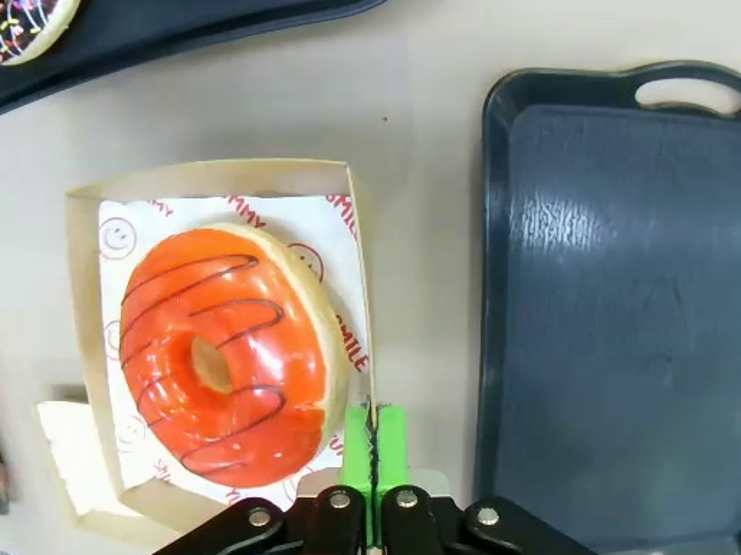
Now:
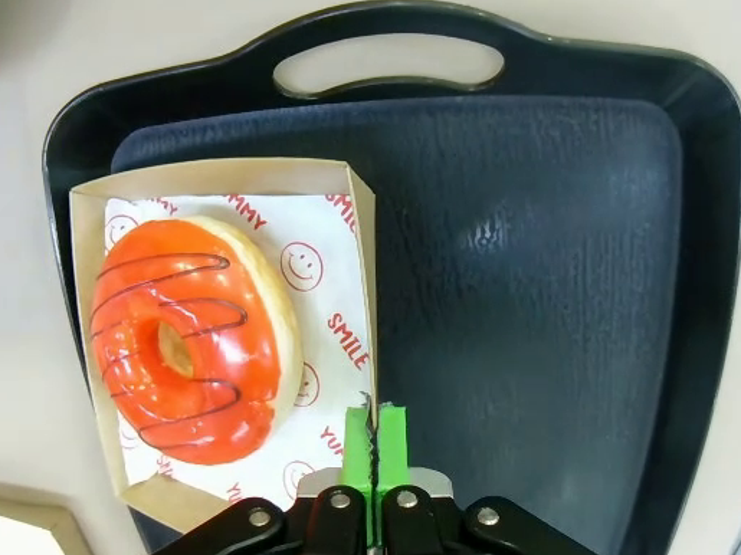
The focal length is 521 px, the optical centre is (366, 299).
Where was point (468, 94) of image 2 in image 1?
[721, 119]
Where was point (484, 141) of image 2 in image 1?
[726, 147]
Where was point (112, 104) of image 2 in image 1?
[536, 85]
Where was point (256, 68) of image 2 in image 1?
[631, 84]
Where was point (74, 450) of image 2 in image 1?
[405, 356]
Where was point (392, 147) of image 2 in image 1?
[683, 144]
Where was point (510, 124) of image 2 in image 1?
[738, 139]
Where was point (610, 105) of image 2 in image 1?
out of view
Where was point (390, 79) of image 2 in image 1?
[686, 104]
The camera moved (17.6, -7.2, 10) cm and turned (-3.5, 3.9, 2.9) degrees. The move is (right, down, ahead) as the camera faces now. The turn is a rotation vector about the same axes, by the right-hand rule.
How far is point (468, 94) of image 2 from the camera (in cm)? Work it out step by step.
In image 1: (721, 119)
Lens distortion: too large to triangulate
Estimated depth ≈ 19.0 cm
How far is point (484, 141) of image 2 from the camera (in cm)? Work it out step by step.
In image 1: (726, 147)
Lens distortion: too large to triangulate
Estimated depth ≈ 19.7 cm
